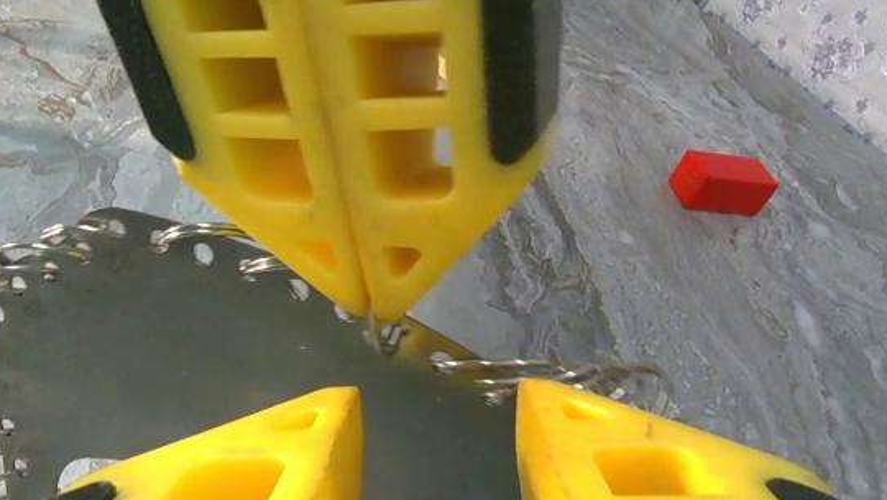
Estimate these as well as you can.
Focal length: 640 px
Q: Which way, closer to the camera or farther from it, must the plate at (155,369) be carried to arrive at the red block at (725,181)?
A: farther
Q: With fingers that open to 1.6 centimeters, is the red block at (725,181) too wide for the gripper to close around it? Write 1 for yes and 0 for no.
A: 1
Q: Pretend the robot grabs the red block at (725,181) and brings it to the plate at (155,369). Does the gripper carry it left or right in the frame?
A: left
